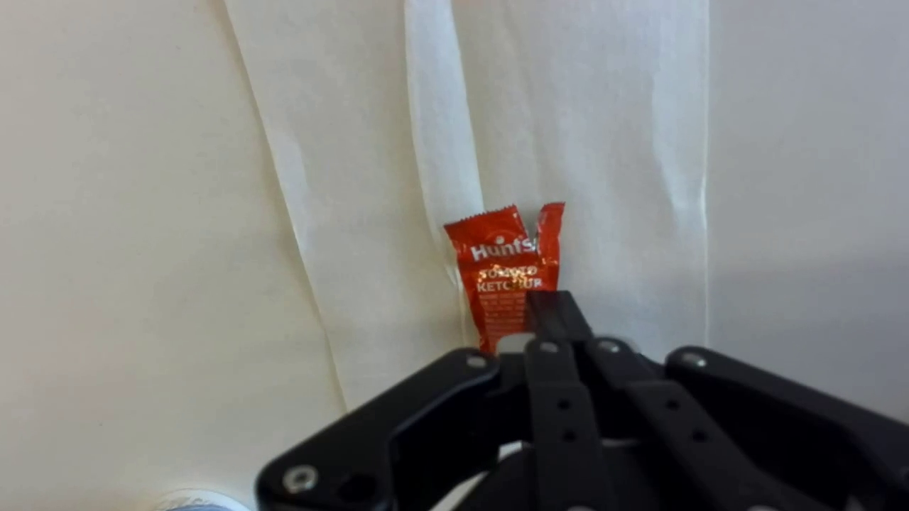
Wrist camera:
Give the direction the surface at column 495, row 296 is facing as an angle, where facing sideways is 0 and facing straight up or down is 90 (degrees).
Approximately 79°.
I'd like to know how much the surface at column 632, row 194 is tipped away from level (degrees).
Approximately 1°.
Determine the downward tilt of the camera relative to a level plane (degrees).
Approximately 68°.
